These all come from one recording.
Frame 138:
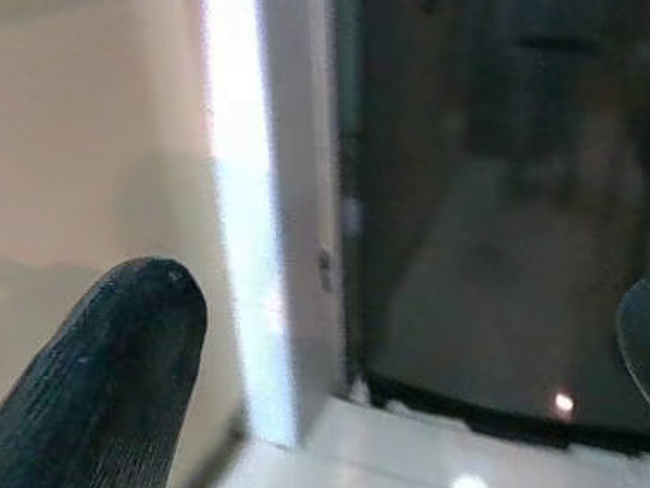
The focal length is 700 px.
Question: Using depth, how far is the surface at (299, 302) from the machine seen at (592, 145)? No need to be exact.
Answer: Roughly 43 cm

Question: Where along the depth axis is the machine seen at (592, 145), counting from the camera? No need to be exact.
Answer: Roughly 86 cm

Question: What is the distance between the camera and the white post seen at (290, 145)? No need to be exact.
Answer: Roughly 87 cm

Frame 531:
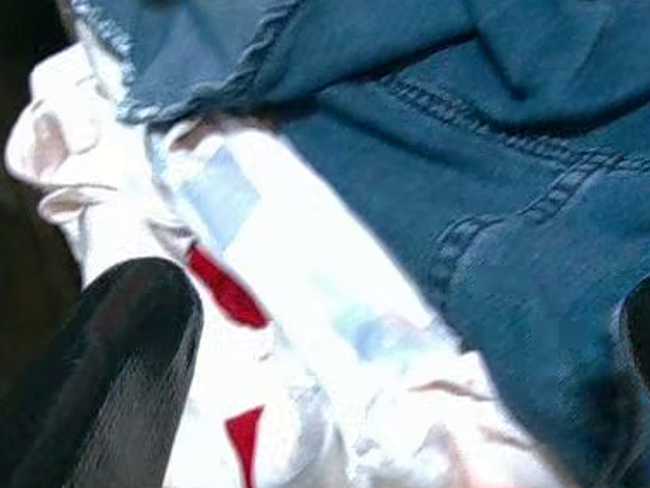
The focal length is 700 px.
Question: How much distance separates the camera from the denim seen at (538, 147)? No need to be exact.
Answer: Roughly 20 cm

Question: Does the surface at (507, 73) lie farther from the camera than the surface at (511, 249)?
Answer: Yes

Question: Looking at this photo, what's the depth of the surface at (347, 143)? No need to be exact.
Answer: Roughly 23 cm

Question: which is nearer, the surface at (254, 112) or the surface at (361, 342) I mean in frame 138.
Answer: The surface at (254, 112)

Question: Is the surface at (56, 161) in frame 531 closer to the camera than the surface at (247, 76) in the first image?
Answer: Yes

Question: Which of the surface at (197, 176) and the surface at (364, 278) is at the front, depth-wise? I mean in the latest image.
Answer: The surface at (364, 278)

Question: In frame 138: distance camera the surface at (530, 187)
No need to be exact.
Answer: Roughly 91 cm

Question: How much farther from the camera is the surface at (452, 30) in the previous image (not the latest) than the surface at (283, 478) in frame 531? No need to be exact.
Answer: 69 cm

